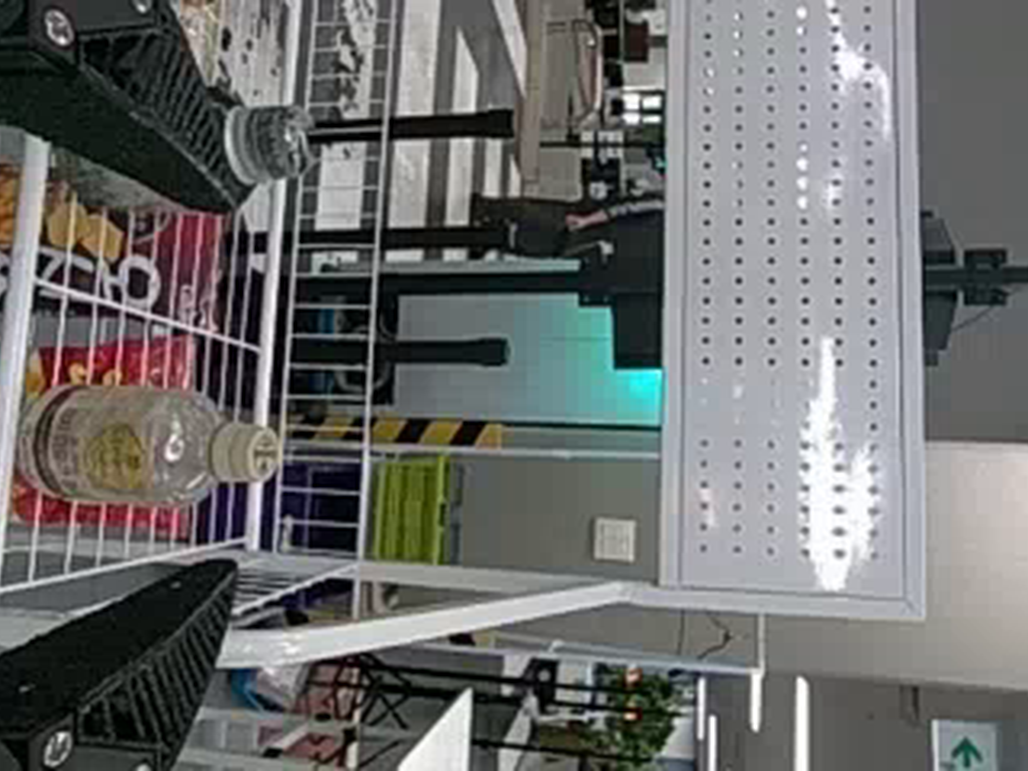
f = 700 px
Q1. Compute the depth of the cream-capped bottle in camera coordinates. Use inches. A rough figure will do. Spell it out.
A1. thirteen inches

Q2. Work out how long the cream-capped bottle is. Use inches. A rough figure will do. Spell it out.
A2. five inches

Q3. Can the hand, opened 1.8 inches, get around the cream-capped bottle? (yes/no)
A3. no

